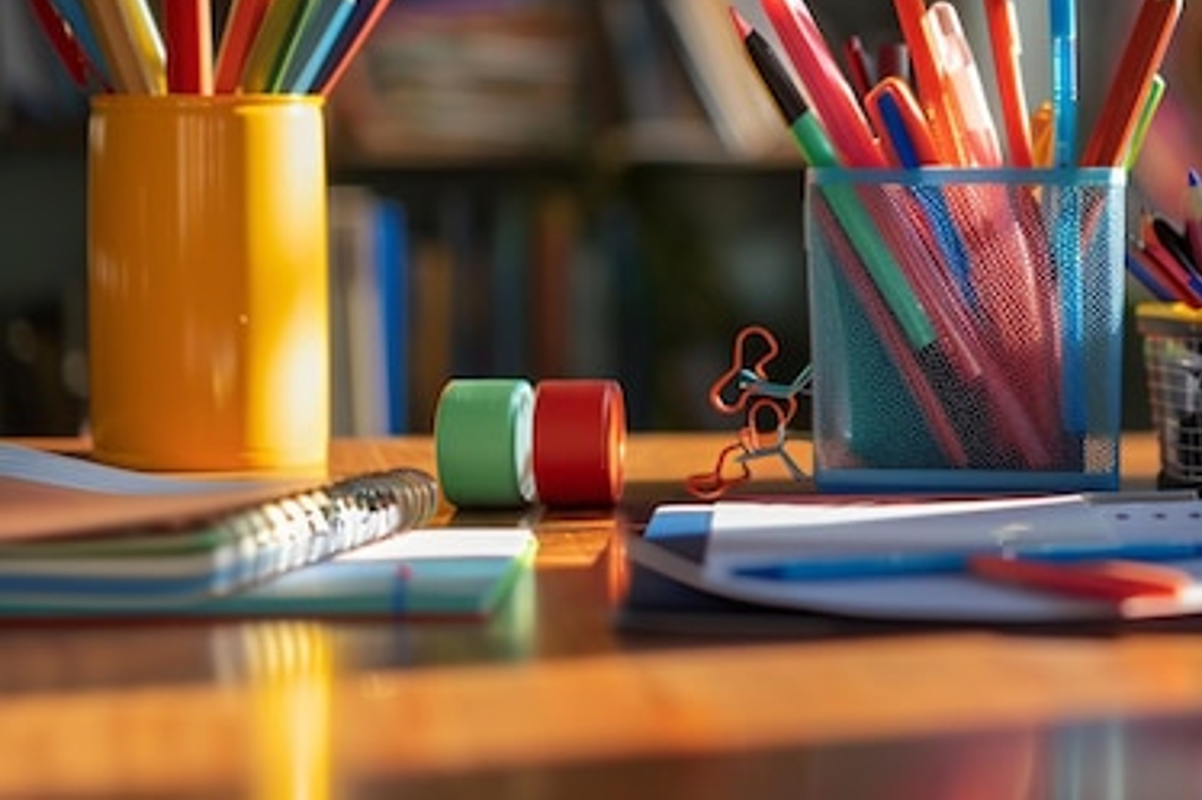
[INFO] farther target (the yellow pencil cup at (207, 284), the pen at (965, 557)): yellow pencil cup
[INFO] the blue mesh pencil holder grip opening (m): 0.10
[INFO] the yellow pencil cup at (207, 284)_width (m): 0.07
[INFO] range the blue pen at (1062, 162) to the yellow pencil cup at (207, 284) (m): 0.26
